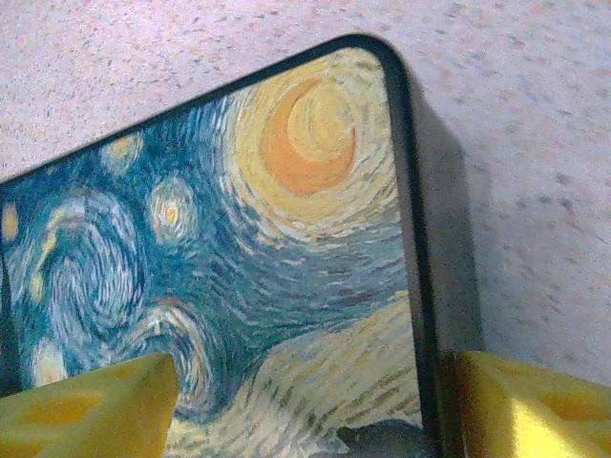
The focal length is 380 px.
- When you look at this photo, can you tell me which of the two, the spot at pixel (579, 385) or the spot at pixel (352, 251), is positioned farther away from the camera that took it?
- the spot at pixel (352, 251)
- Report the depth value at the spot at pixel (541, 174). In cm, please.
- 13.4 cm
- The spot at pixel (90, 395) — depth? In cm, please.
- 7.1 cm
